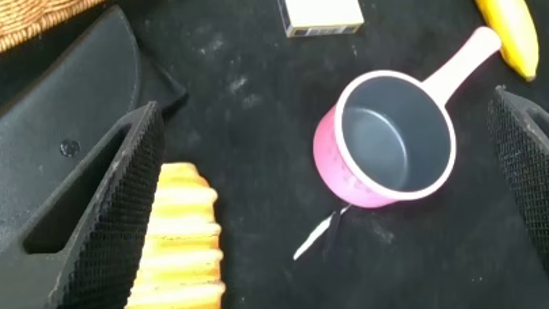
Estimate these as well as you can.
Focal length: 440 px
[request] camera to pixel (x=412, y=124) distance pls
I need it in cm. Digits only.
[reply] 31.7
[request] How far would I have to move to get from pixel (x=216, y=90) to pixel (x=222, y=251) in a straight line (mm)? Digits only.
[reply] 111
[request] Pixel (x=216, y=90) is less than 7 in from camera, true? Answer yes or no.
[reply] no
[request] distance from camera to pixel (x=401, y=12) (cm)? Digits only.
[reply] 37.4
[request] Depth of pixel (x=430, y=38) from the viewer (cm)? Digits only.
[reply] 37.4
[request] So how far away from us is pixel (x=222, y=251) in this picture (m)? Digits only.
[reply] 0.283
